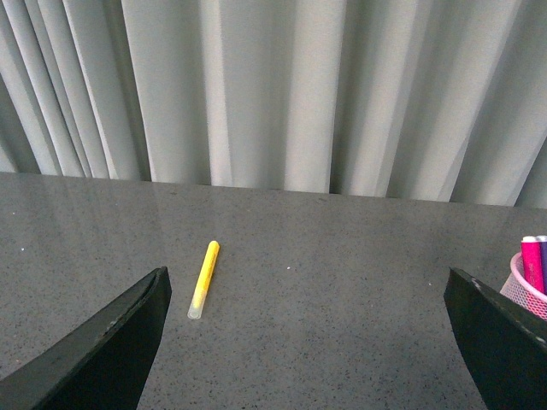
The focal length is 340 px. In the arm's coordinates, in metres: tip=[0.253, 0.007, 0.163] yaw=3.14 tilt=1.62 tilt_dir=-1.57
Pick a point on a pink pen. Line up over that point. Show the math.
Pink pen: pixel (531, 243)
Spot straight below the gripper: below the picture
Error right in the picture ≈ 0.259 m
Error up in the picture ≈ 0.210 m
Picture right, in the arm's axes = (cos(yaw), sin(yaw)) = (cos(3.14), sin(3.14)) = (-1.000, 0.002)
Picture up, in the arm's axes = (-sin(yaw), cos(yaw)) = (-0.002, -1.000)
Move = error right * picture right + error up * picture up = 0.259 * (-1.000, 0.002) + 0.210 * (-0.002, -1.000) = (-0.259, -0.209) m
Target = tip + move = (0.253, 0.007) + (-0.259, -0.209) = (-0.006, -0.202) m
Distance to move = sqrt((-0.259)^2 + (-0.209)^2) = 0.333 m
Already lined up (within 0.02 m)? 0.333 >= 0.02, so no
